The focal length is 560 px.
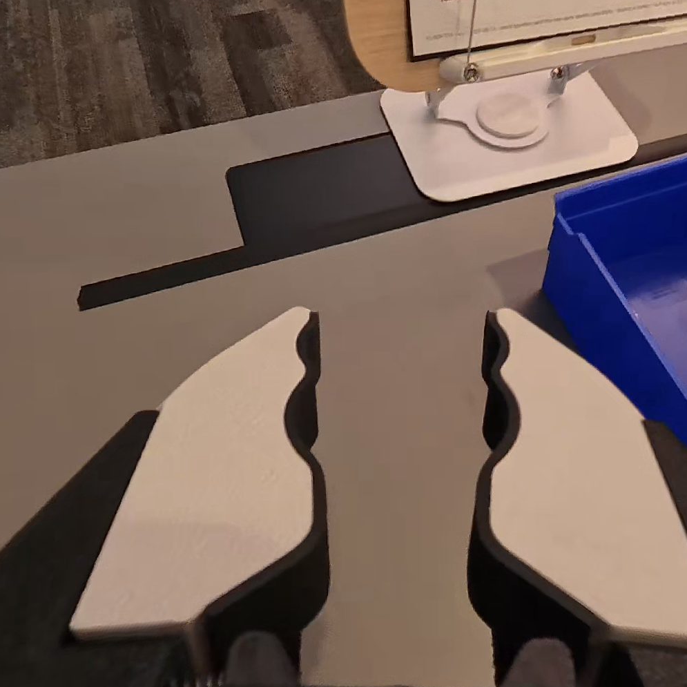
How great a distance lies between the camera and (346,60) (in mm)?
1756

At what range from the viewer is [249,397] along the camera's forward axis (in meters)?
0.099

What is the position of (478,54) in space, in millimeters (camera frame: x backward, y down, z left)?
(-373, -197, -95)

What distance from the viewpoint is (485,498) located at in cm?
7.6

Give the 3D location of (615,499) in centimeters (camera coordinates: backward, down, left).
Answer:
(-7.4, 2.2, -3.9)

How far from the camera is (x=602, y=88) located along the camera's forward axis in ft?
1.840

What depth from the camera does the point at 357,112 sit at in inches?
22.23

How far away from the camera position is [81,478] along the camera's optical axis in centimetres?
8.5

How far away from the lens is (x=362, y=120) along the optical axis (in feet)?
1.834

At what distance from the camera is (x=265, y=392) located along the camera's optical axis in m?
0.100

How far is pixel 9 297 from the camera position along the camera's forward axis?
48.1cm

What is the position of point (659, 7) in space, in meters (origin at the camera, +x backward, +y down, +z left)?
(-0.373, -0.239, -0.227)
